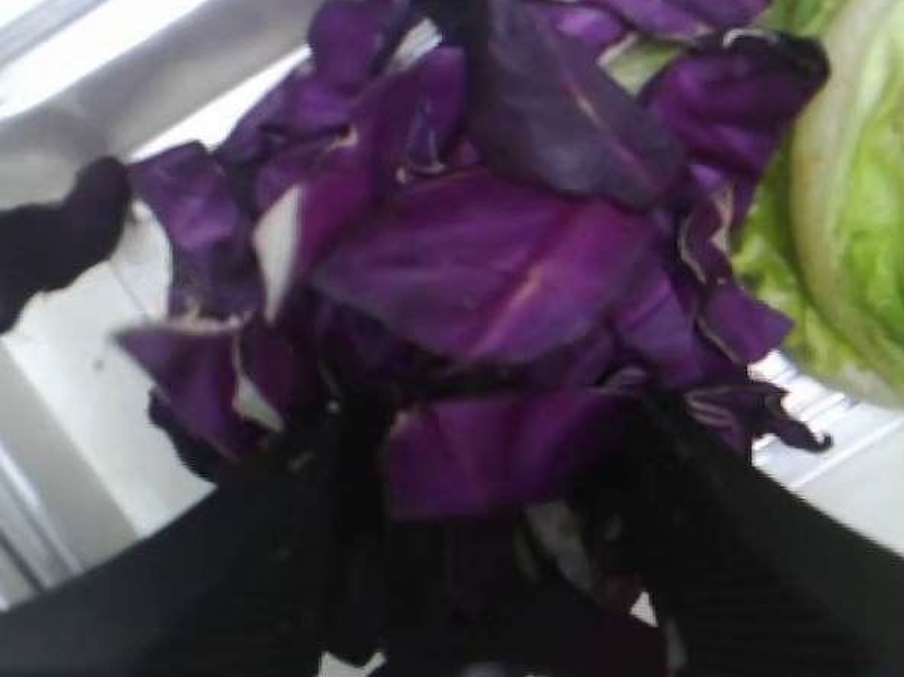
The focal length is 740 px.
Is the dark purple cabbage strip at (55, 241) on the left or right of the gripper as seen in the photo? left
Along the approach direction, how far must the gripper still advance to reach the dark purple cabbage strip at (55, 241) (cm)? 0.6 cm
